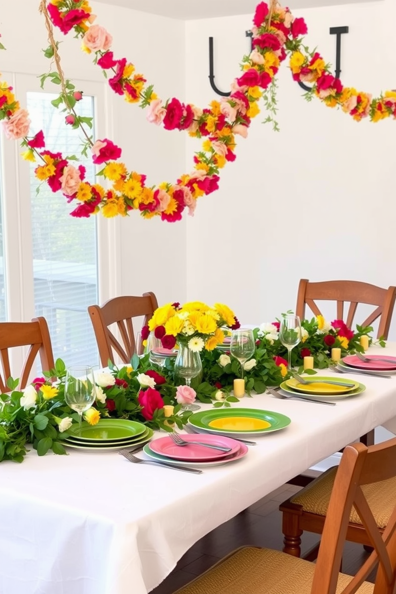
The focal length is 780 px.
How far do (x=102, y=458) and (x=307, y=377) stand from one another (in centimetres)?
94

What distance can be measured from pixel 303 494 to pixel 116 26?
2824 mm

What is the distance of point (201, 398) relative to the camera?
230cm

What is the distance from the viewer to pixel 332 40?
159 inches

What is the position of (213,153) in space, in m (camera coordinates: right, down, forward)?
(0.05, -0.48, 2.58)

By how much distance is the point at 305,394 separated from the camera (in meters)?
2.36

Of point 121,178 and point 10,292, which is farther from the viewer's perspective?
point 10,292

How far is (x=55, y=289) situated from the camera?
402 cm

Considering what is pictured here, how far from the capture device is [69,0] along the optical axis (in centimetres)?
218

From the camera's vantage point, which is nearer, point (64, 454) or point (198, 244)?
point (64, 454)

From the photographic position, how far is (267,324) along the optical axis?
2.83m

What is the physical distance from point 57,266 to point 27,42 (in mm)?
1096

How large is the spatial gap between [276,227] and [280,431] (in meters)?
2.47

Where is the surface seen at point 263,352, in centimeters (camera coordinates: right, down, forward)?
(21, 18, 254)

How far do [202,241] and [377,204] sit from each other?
1136 mm

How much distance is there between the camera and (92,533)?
149 centimetres

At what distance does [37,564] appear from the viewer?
158cm

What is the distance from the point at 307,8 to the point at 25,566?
337 centimetres

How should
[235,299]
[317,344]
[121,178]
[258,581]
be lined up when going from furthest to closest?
[235,299]
[317,344]
[121,178]
[258,581]

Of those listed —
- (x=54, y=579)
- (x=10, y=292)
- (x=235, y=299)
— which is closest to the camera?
(x=54, y=579)

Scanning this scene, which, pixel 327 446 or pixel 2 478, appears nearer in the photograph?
pixel 2 478

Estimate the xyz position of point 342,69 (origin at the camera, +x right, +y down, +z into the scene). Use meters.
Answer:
(0.75, -1.18, 4.03)

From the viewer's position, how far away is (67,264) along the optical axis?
408 centimetres
